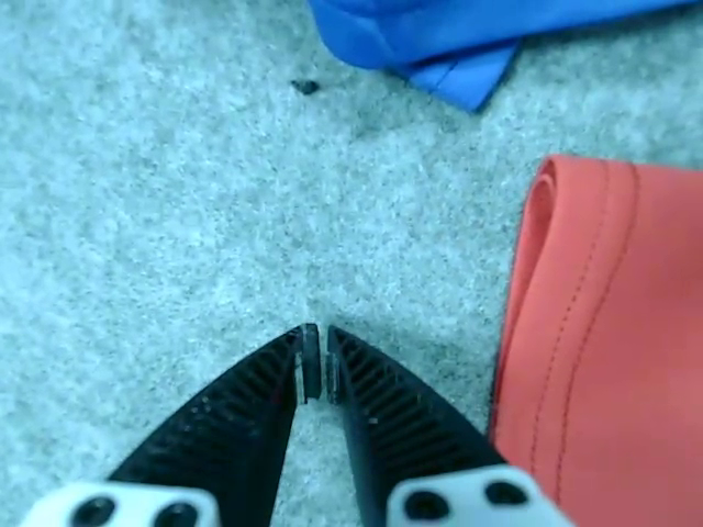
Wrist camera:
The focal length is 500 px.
Does the spot at pixel (356, 391) appear closer to the camera than the spot at pixel (151, 314) in this picture?
A: Yes
B: No
Answer:
A
Tell me the distance from the viewpoint to the spot at pixel (192, 172).
A: 33 mm
B: 80 mm
C: 124 mm
D: 51 mm
Answer:
C
I want to know how far the spot at pixel (355, 126) is from the camera.
A: 258 mm
B: 552 mm
C: 1183 mm
D: 120 mm
Answer:
D
What is the distance between the camera and the spot at pixel (590, 99)?
A: 116 mm
B: 25 mm
C: 69 mm
D: 41 mm
Answer:
A
